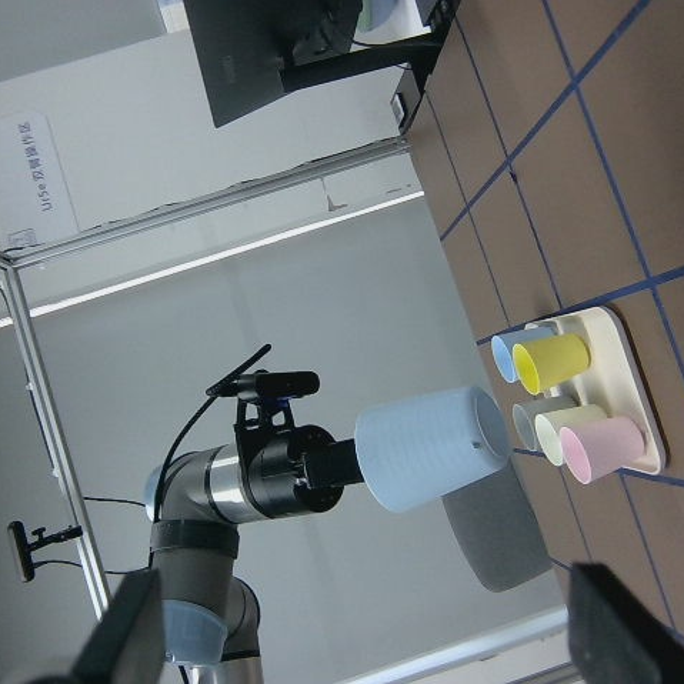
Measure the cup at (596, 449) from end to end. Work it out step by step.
Actual size ≈ 10.2 cm
Endpoints: (564, 458), (643, 438)
Size in pixels = sqrt((643 - 564)^2 + (458 - 438)^2) = 81 px
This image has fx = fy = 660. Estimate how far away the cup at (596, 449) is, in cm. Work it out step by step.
Depth = focal length * actual size / size in pixels = 660 * 10.2 / 81 = 83.1 cm
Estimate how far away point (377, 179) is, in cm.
261.5
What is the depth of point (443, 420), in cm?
49.5
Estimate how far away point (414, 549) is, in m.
2.426
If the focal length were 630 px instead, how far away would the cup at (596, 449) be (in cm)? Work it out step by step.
Depth = focal length * actual size / size in pixels = 630 * 10.2 / 81 = 79.3 cm
